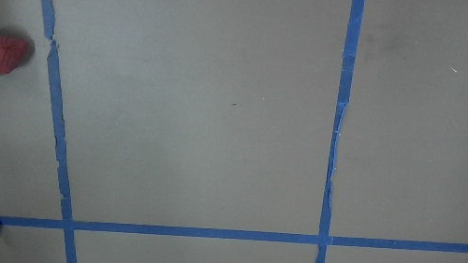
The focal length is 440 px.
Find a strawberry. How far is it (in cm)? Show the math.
Pixel: (1, 53)
Edge pixels: (3, 36), (3, 74)
Size in pixels = 74 - 36 = 38 px
Actual size ≈ 3.0 cm
Distance from the camera = focal length × actual size / size in pixels = 440 × 3.0 / 38 = 34.7 cm
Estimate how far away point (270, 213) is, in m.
0.409
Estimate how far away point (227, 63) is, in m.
0.359
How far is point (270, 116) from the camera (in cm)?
37.5
